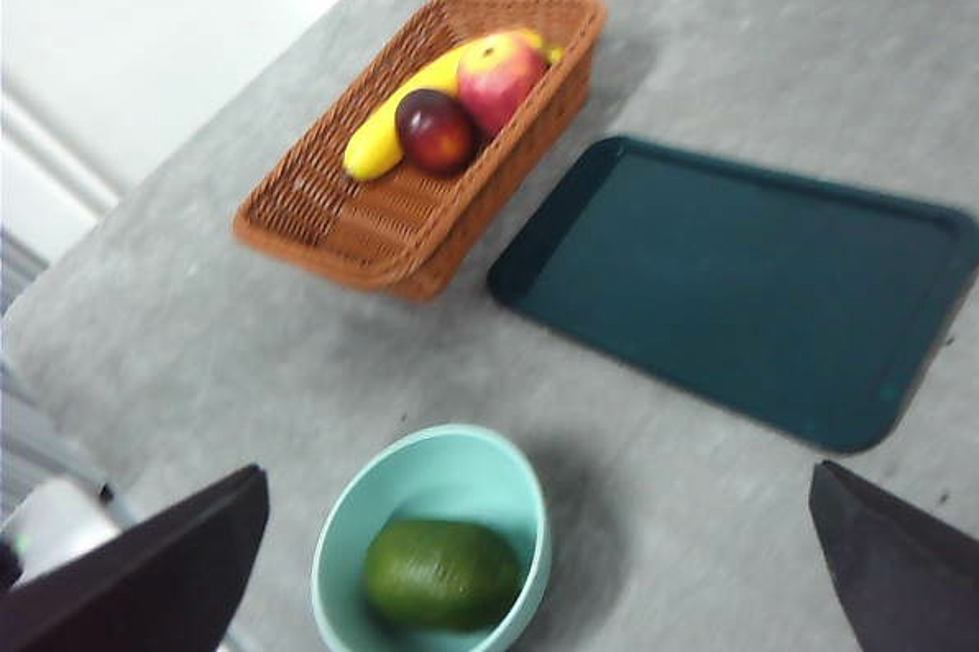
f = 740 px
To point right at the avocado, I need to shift 0.05 m to the left and 0.17 m down.
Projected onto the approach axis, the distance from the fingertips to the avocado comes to 0.17 m.
